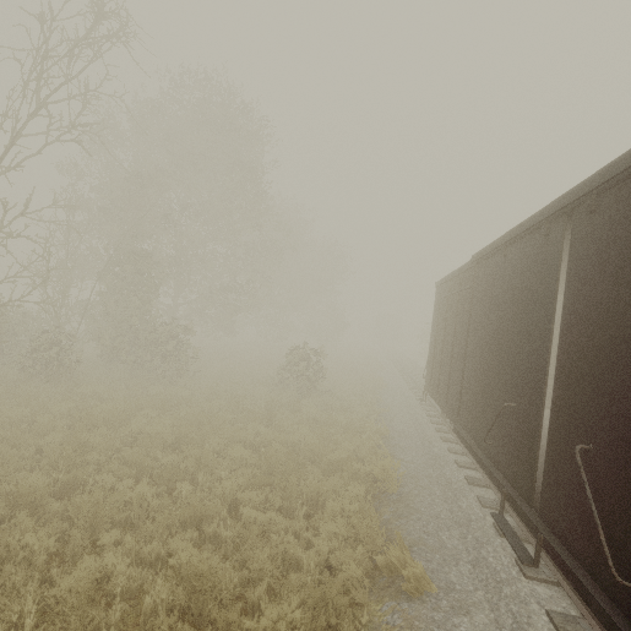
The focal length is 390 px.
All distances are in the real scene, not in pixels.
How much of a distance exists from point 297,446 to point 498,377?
6483mm

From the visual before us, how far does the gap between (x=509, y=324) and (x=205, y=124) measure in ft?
70.2

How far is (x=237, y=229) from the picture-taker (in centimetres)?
2120

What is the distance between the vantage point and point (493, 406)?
639cm

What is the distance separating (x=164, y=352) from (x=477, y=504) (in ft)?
43.2

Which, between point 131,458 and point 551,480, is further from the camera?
point 131,458

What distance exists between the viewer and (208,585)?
4.50m

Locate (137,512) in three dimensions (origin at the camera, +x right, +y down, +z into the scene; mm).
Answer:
(-3016, 3326, 6429)

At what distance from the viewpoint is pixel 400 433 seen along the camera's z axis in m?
12.5

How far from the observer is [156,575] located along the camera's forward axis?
17.5ft

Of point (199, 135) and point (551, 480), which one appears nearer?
point (551, 480)

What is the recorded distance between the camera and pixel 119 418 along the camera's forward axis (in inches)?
440

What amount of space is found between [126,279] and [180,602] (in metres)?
15.1

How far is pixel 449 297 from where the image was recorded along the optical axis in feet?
36.7

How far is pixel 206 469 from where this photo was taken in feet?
27.5

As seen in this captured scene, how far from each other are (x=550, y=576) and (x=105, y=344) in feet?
52.4

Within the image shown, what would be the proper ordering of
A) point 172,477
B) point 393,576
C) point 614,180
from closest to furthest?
point 614,180 < point 393,576 < point 172,477

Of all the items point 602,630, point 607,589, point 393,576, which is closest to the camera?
point 607,589

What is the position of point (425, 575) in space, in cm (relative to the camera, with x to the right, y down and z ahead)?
(136, 325, 504)

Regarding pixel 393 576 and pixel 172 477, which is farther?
pixel 172 477

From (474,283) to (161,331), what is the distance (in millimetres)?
13088

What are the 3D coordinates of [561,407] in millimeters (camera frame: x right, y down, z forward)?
(2519, 946, 4250)
